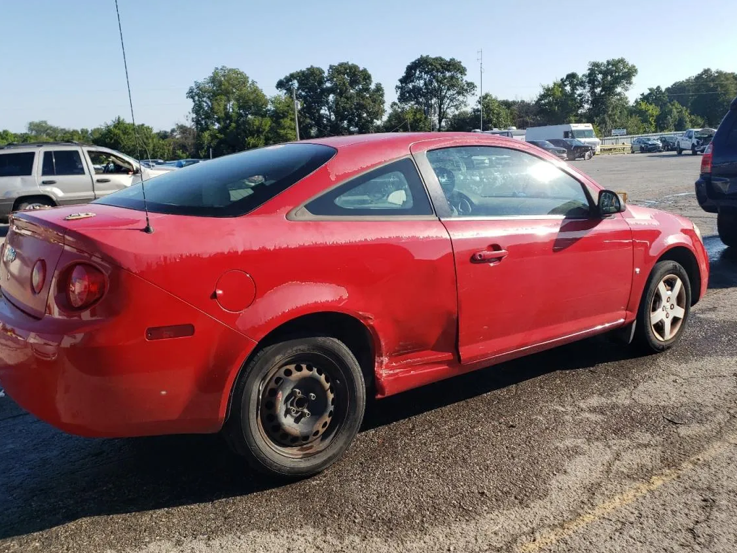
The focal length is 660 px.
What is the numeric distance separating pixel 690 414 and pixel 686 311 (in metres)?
1.40

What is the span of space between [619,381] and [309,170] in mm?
2441

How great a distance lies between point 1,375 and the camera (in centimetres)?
288

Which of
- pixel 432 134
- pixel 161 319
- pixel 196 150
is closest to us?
pixel 161 319

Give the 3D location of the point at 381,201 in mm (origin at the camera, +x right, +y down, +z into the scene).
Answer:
(64, -378, 3297)

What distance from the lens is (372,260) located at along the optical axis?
3.10m

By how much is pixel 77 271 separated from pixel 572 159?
51.8 metres

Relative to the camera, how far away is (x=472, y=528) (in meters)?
2.60

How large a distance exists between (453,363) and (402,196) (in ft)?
3.03

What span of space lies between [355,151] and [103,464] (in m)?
2.00

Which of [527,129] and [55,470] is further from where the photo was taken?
[527,129]

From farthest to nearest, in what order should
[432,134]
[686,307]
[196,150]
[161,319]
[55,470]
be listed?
[196,150] > [686,307] > [432,134] > [55,470] > [161,319]

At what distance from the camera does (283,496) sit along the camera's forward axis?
2898mm

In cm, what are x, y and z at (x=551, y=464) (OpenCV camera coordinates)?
(87, 89, 311)

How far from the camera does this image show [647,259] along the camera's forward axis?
14.5ft

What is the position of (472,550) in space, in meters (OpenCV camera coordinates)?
(0.39, 1.02, 2.46)

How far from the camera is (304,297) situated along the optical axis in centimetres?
287

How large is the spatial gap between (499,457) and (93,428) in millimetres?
1845

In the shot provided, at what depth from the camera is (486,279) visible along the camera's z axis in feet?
11.4

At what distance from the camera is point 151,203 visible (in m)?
3.23

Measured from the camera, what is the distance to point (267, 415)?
292cm

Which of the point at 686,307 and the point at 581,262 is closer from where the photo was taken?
the point at 581,262

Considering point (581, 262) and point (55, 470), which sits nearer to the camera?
point (55, 470)
